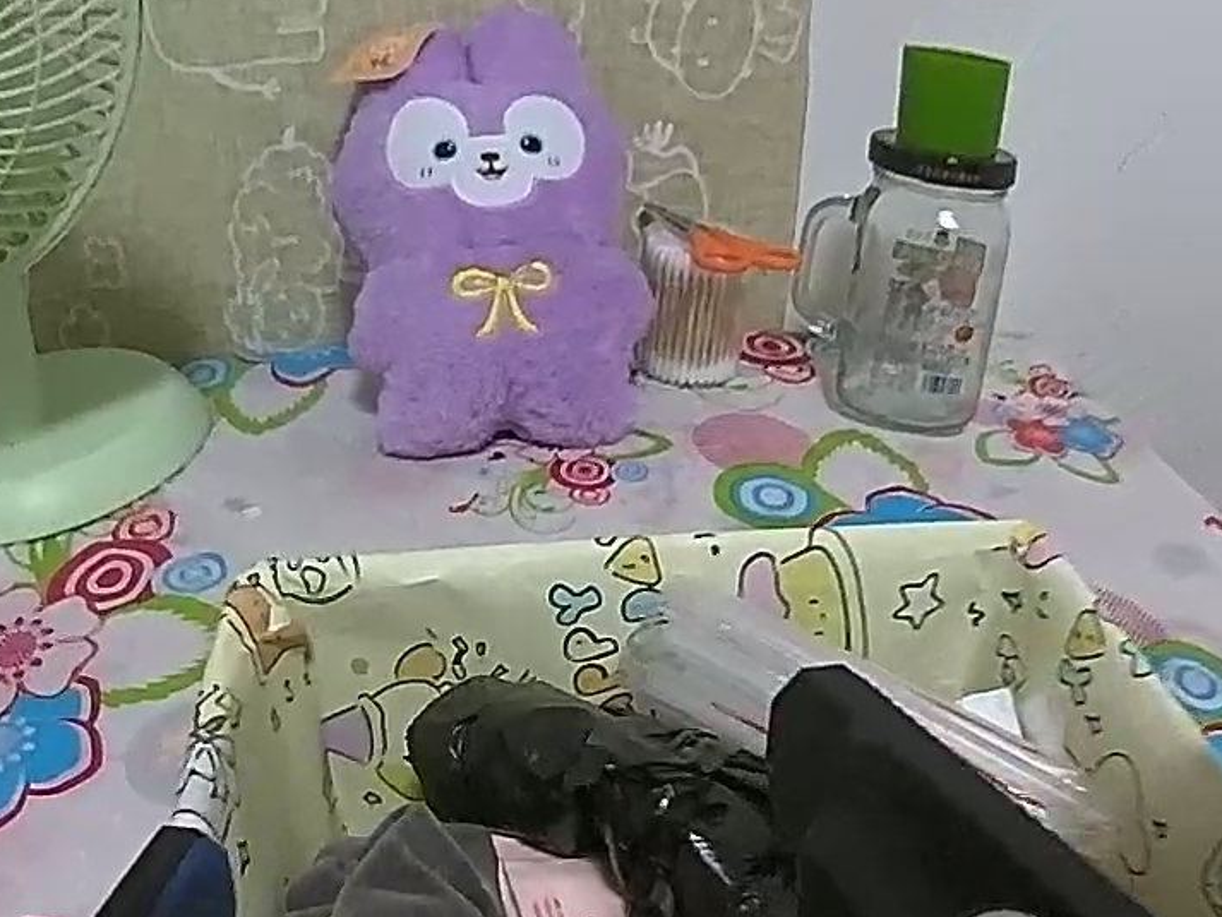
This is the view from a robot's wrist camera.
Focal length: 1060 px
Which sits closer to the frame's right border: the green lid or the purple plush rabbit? the green lid
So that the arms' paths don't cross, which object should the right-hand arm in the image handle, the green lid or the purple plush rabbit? the green lid
